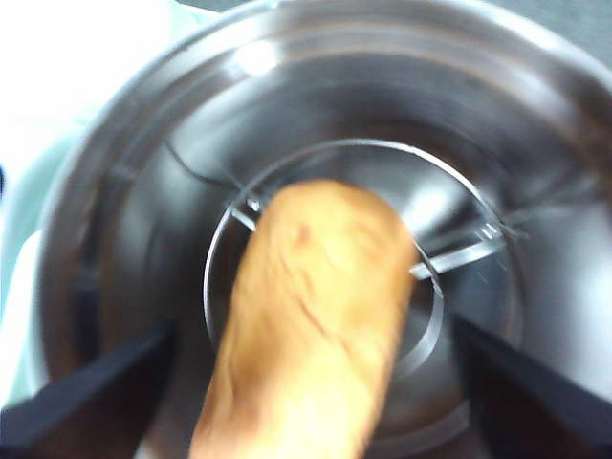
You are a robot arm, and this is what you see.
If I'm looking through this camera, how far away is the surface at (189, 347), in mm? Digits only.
138
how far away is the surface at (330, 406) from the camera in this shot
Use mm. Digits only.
99
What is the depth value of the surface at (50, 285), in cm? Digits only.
10.8
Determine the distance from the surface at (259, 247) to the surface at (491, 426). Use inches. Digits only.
2.7
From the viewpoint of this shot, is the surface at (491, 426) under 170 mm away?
yes
